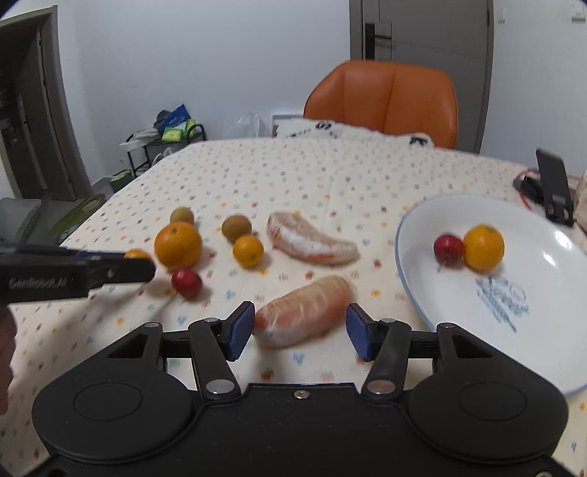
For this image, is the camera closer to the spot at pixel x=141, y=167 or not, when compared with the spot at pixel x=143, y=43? No
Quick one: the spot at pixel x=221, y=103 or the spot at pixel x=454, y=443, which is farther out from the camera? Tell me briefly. The spot at pixel x=221, y=103 sits farther back.
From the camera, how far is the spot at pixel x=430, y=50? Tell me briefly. Close to 1185 mm.
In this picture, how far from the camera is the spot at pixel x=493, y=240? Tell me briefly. Somewhere near 179 mm.
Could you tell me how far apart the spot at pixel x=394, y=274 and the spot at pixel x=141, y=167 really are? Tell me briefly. ~2254 mm
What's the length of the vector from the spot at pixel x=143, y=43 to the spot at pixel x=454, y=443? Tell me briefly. Roughly 2357 mm in a straight line.
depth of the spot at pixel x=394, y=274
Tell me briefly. The camera is 209 mm from the spot at pixel x=394, y=274.
